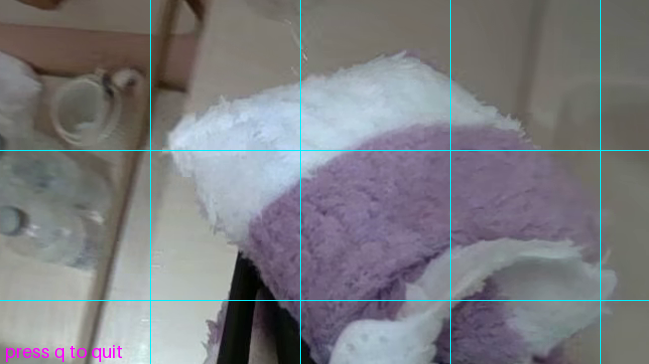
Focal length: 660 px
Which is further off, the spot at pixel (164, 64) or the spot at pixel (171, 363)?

the spot at pixel (164, 64)

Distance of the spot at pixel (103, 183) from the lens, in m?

about 0.843 m

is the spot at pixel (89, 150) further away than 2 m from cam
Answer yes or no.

no

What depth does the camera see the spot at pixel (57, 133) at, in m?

about 0.870 m

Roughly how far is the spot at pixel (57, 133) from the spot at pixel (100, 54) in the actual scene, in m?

about 0.125 m

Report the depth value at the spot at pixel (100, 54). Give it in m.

about 0.840 m

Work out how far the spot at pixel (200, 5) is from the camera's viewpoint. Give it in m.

about 0.506 m

